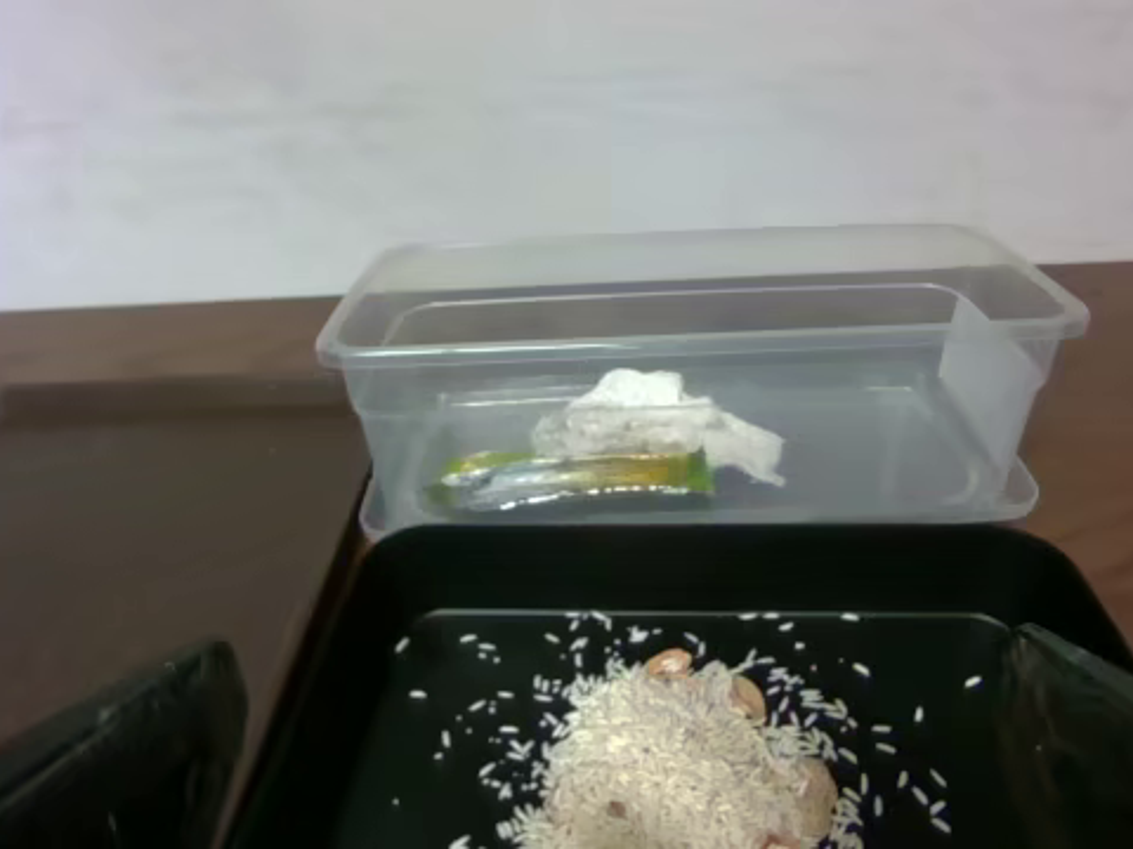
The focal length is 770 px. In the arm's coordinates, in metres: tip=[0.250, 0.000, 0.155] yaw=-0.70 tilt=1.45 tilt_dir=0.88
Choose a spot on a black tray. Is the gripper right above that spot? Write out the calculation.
Black tray: pixel (945, 586)
Where the gripper would land: below the picture
Error right in the picture ≈ 0.128 m
Error up in the picture ≈ 0.168 m
Picture right, in the arm's axes = (cos(yaw), sin(yaw)) = (cos(-0.70), sin(-0.70)) = (0.765, -0.644)
Picture up, in the arm's axes = (-sin(yaw), cos(yaw)) = (0.644, 0.765)
Move = error right × picture right + error up × picture up = 0.128 × (0.765, -0.644) + 0.168 × (0.644, 0.765) = (0.206, 0.046) m
Target = tip + move = (0.250, 0.000) + (0.206, 0.046) = (0.456, 0.046) m
Distance to move = √(0.206² + 0.046²) = 0.211 m
Lined up (within 0.02 m)? 0.211 ≥ 0.02, so no
